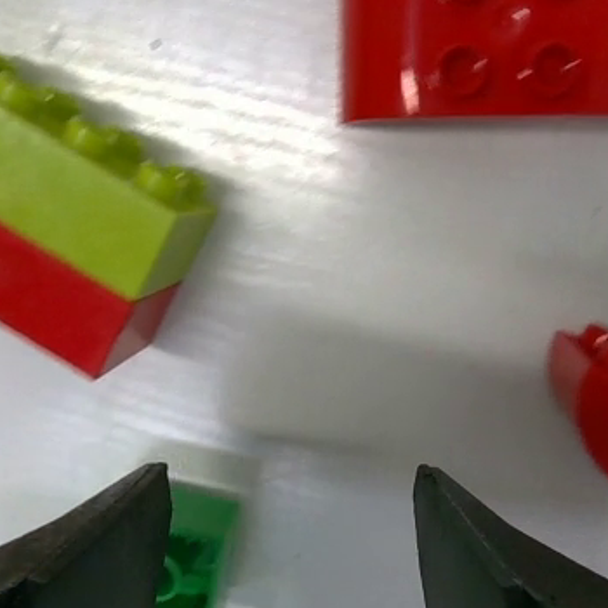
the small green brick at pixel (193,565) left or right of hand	left
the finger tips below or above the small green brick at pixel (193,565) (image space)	above
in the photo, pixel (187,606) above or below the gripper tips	below
